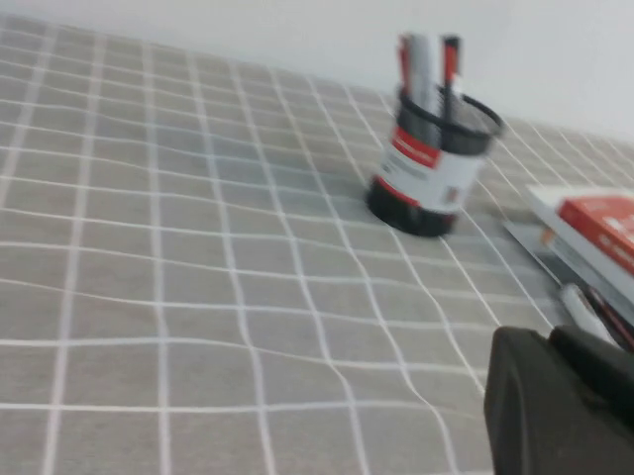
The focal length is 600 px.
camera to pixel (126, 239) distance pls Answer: about 0.387 meters
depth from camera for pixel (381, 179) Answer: about 0.503 meters
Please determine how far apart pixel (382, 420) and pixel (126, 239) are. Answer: about 0.196 meters
